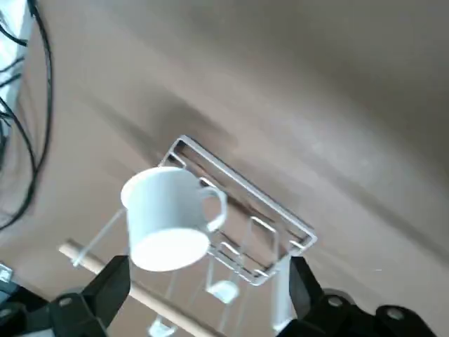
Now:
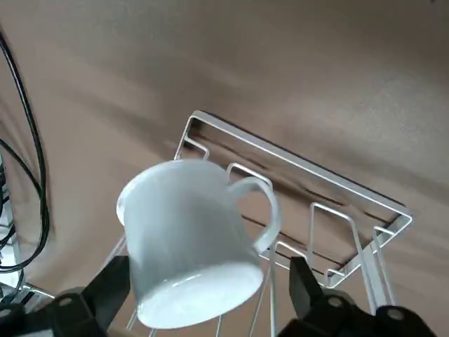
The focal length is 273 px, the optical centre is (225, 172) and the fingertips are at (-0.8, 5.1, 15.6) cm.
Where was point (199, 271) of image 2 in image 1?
[172, 228]
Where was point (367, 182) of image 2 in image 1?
[292, 208]
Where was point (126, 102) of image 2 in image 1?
[133, 118]
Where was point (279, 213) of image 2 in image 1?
[227, 216]
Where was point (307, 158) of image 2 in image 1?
[254, 183]
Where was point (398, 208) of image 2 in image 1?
[309, 230]
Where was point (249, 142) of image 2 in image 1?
[215, 165]
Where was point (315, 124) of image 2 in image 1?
[262, 162]
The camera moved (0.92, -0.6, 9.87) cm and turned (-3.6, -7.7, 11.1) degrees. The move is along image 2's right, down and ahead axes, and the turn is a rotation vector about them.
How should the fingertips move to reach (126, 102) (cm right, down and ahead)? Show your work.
Same point in image 1: (133, 118)
Lens distortion: small
With the camera's turn undone = (133, 118) rotated by (3.6, 7.7, -11.1) degrees = (161, 117)
Parallax in x = 161 - 126 = 35 px
Pixels from centre = 161 - 225 = -64 px
Depth = (focal length * move right - pixels from centre * move ahead) / parallax = (273 * 0.92 - (-64) * 9.87) / 35 = (251.16 - (-631.68)) / 35 = 882.84 / 35 = 25.2 cm
Right of the camera = (x - centre x) * depth / focal length = (126 - 225) * 25.2 / 273 = -9.1 cm
Down from the camera = (y - centre y) * depth / focal length = (102 - 172) * 25.2 / 273 = -6.5 cm
From the fingertips = (right, down, depth) - fingertips = (-9.1, -6.5, 25.2) - (-0.8, 5.1, 15.6) = (-8.3, -11.6, 9.6) cm
Is that point where the fingertips would close? no
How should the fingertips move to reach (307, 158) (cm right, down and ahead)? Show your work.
Same point in image 1: (254, 183)
Lens distortion: small, but the parallax is too slight for a reliable depth
Estimated depth: about 25.1 cm
Right of the camera = (x - centre x) * depth / focal length = (307 - 225) * 25.1 / 273 = 7.5 cm
Down from the camera = (y - centre y) * depth / focal length = (158 - 172) * 25.1 / 273 = -1.3 cm
From the fingertips = (right, down, depth) - fingertips = (7.5, -1.3, 25.1) - (-0.8, 5.1, 15.6) = (8.3, -6.4, 9.5) cm
Is that point where the fingertips would close? no
